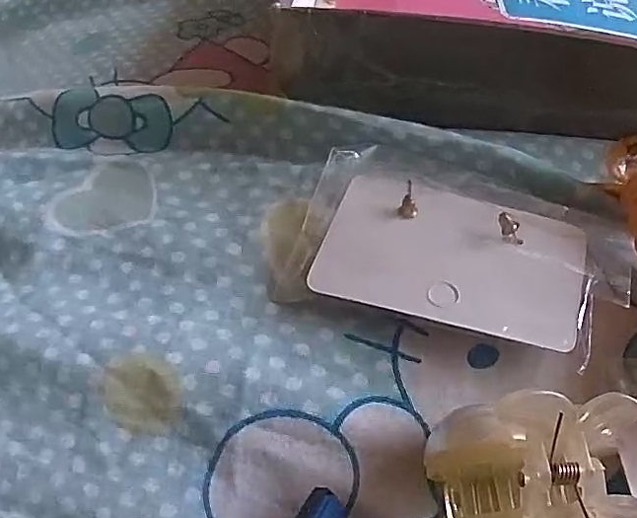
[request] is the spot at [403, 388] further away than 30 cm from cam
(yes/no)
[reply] no
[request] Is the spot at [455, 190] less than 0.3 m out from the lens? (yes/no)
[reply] yes
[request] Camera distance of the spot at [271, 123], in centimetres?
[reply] 17.2 cm
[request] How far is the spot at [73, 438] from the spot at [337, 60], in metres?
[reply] 0.117 m
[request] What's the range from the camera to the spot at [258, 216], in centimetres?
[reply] 16.2 cm
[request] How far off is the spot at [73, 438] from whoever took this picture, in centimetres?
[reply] 12.8 cm
